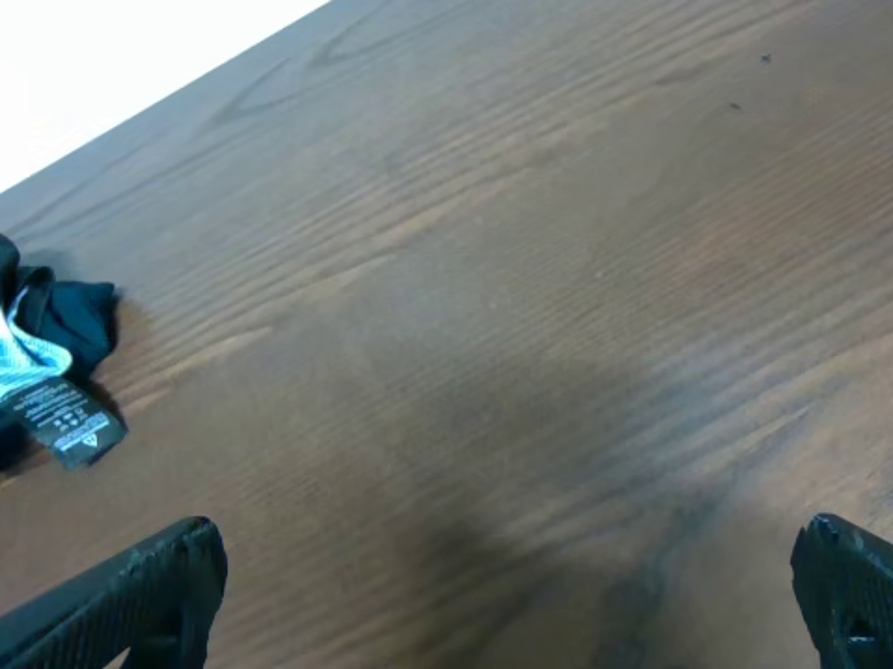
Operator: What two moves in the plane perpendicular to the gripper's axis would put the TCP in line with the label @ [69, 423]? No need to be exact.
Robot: 21 centimeters to the left, then 9 centimeters down
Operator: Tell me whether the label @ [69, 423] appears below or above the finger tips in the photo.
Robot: above
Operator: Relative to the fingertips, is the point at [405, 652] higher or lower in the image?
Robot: lower
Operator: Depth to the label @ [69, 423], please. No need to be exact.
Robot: 29 centimeters
